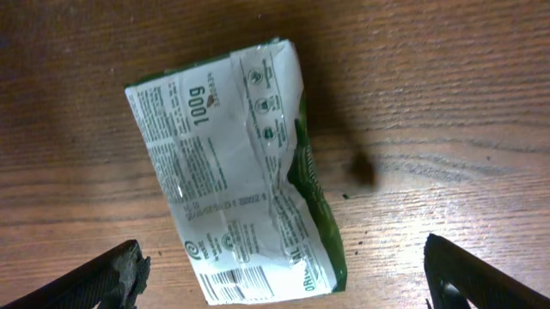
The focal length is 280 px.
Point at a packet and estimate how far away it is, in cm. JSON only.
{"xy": [218, 110], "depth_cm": 8.2}
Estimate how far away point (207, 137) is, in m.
0.08
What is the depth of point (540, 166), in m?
0.11
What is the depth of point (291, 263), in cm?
9.0
